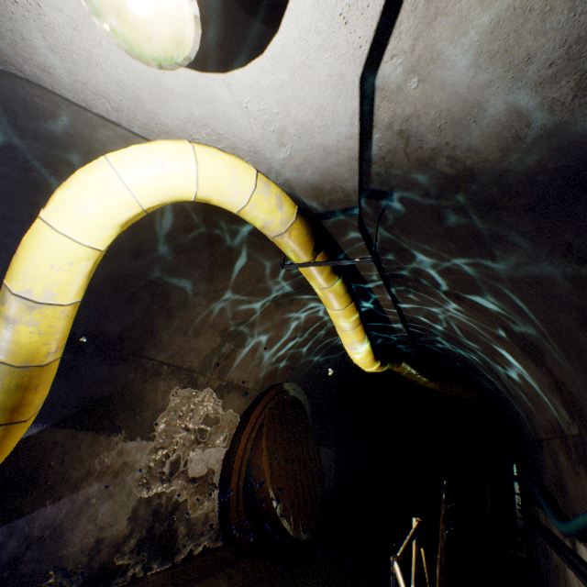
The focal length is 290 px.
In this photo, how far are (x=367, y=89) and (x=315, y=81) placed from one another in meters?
0.34

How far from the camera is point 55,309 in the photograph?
1970 millimetres

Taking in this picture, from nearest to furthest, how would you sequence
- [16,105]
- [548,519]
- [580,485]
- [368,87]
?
[368,87], [16,105], [580,485], [548,519]

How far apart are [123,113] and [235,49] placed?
1099mm

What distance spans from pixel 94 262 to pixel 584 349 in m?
3.39

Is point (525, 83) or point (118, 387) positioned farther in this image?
point (118, 387)

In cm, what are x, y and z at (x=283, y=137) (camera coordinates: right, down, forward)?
(-7, -114, 214)

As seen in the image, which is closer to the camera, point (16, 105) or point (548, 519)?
point (16, 105)

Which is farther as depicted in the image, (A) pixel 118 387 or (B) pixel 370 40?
(A) pixel 118 387

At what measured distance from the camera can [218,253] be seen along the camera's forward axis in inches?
141

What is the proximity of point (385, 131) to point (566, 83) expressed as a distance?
0.95m

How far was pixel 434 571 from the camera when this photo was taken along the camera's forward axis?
7434 mm

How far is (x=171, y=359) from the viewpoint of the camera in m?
3.98

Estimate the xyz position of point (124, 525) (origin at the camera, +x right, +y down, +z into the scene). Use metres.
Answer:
(-2.03, 2.78, 3.52)

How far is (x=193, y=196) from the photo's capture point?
218 cm

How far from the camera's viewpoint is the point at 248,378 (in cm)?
537

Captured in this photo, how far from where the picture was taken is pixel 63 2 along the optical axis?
1621 mm

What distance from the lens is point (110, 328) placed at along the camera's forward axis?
343 centimetres

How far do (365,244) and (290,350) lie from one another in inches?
131

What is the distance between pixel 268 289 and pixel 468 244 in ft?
8.84

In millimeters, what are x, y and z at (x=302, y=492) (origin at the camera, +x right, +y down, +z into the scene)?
(171, 3906, 5746)

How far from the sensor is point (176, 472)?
4.17 metres

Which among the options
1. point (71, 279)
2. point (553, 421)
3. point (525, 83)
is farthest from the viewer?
point (553, 421)
